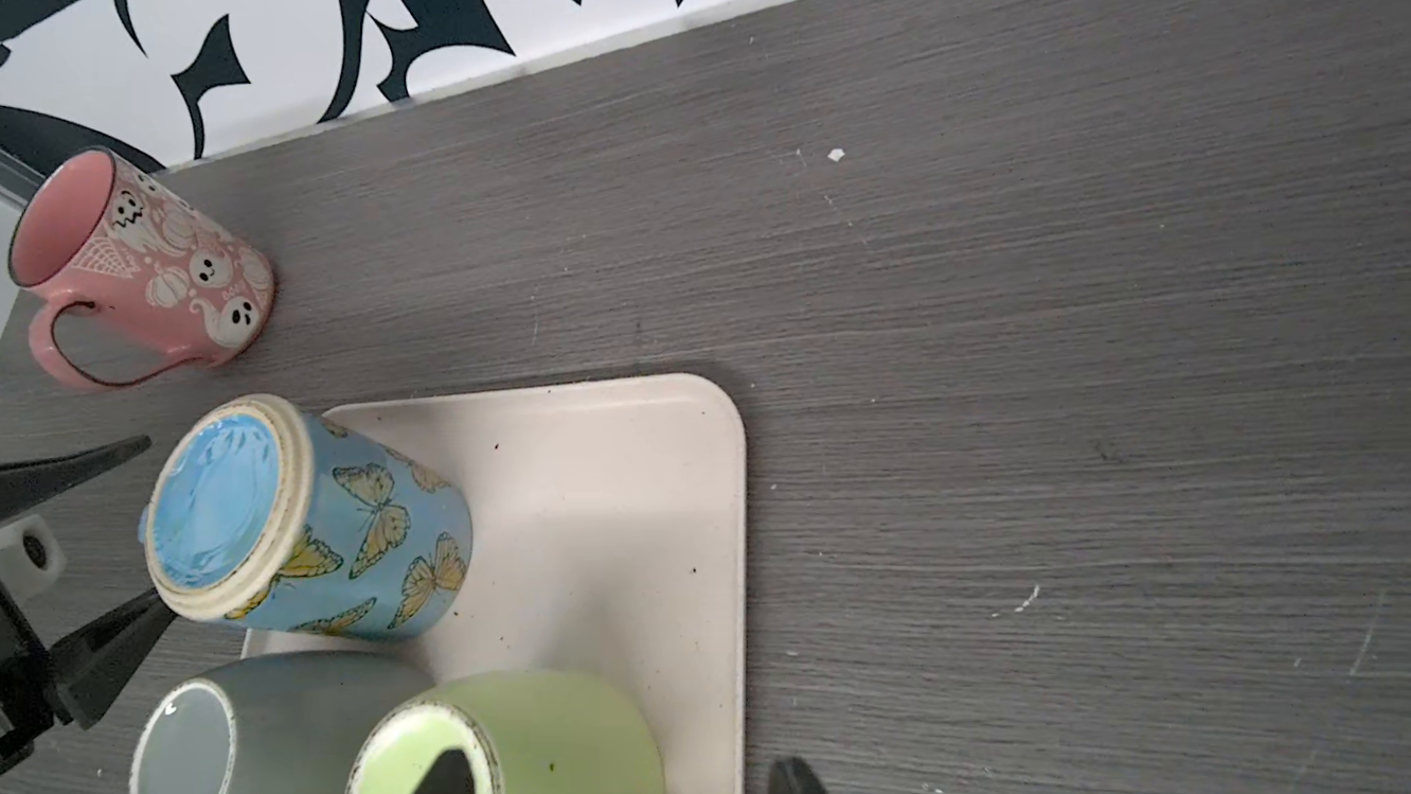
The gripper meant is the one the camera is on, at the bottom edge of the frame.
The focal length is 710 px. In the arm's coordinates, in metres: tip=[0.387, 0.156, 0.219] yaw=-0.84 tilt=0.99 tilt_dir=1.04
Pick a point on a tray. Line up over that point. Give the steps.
Tray: at (600, 472)
Going straight down, the gripper lands at: (866, 775)
Error right in the picture ≈ -0.108 m
Error up in the picture ≈ 0.121 m
Picture right, in the arm's axes = (cos(yaw), sin(yaw)) = (cos(-0.84), sin(-0.84)) = (0.667, -0.745)
Picture up, in the arm's axes = (-sin(yaw), cos(yaw)) = (0.745, 0.667)
Move = error right · picture right + error up · picture up = -0.108 · (0.667, -0.745) + 0.121 · (0.745, 0.667) = (0.018, 0.161) m
Goal = tip + move = (0.387, 0.156) + (0.018, 0.161) = (0.405, 0.317) m
Length of the move = √(0.018² + 0.161²) = 0.162 m
Already lined up (within 0.02 m)? 0.162 ≥ 0.02, so no
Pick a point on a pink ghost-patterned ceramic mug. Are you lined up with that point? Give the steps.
Pink ghost-patterned ceramic mug: at (120, 251)
Going straight down, the gripper lands at: (866, 775)
Error right in the picture ≈ -0.352 m
Error up in the picture ≈ 0.239 m
Picture right, in the arm's axes = (cos(yaw), sin(yaw)) = (cos(-0.84), sin(-0.84)) = (0.667, -0.745)
Picture up, in the arm's axes = (-sin(yaw), cos(yaw)) = (0.745, 0.667)
Move = error right · picture right + error up · picture up = -0.352 · (0.667, -0.745) + 0.239 · (0.745, 0.667) = (-0.057, 0.422) m
Goal = tip + move = (0.387, 0.156) + (-0.057, 0.422) = (0.330, 0.578) m
Length of the move = √((-0.057)² + 0.422²) = 0.426 m
Lined up (within 0.02 m)? 0.426 ≥ 0.02, so no
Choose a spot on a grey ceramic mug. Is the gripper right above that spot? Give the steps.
Grey ceramic mug: at (254, 737)
Going straight down, the gripper lands at: (866, 775)
Error right in the picture ≈ -0.195 m
Error up in the picture ≈ 0.010 m
Picture right, in the arm's axes = (cos(yaw), sin(yaw)) = (cos(-0.84), sin(-0.84)) = (0.667, -0.745)
Picture up, in the arm's axes = (-sin(yaw), cos(yaw)) = (0.745, 0.667)
Move = error right · picture right + error up · picture up = -0.195 · (0.667, -0.745) + 0.010 · (0.745, 0.667) = (-0.123, 0.152) m
Goal = tip + move = (0.387, 0.156) + (-0.123, 0.152) = (0.264, 0.308) m
Length of the move = √((-0.123)² + 0.152²) = 0.196 m
Lined up (within 0.02 m)? 0.196 ≥ 0.02, so no
